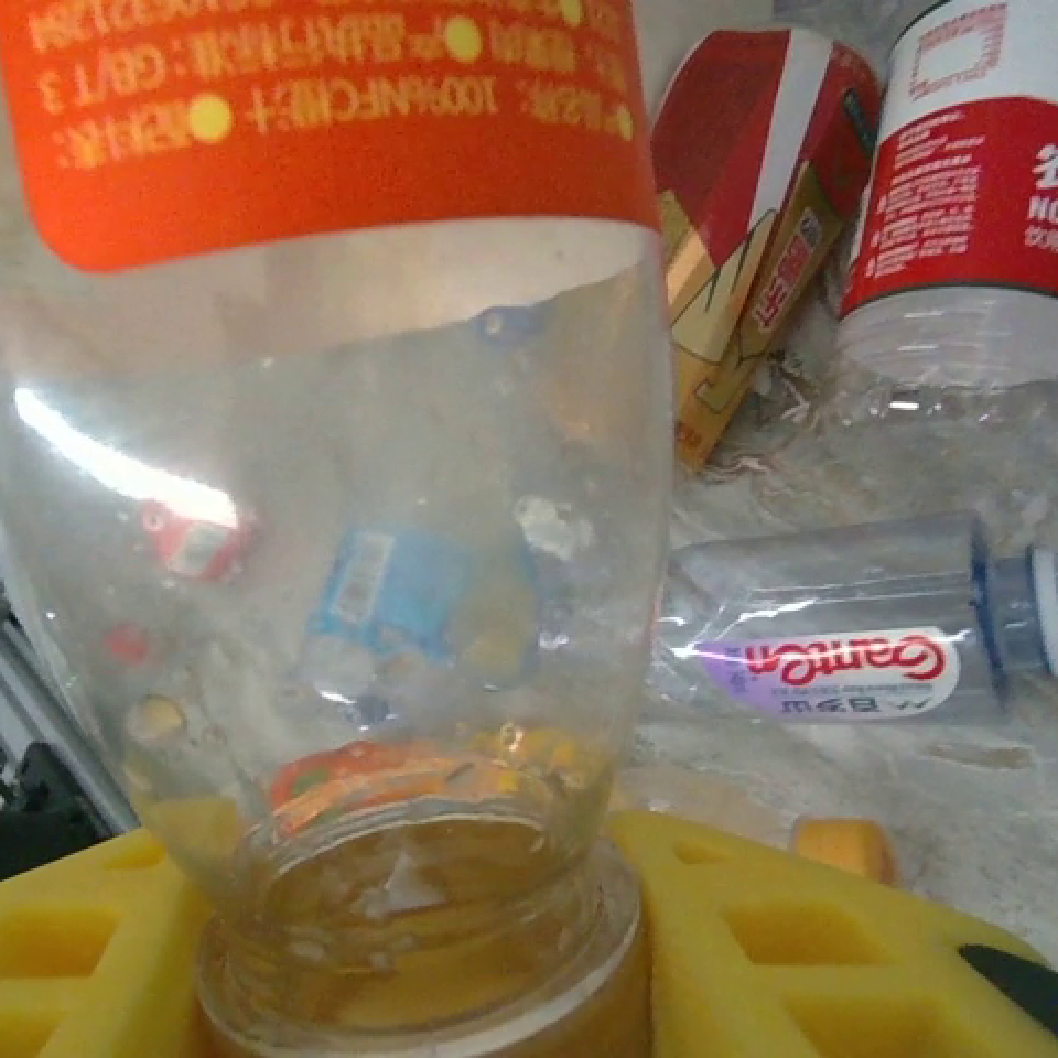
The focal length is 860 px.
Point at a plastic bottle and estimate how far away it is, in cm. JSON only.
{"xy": [860, 622], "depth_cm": 21.5}
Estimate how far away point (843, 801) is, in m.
0.254
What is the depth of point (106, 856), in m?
0.080
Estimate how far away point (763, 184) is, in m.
0.264
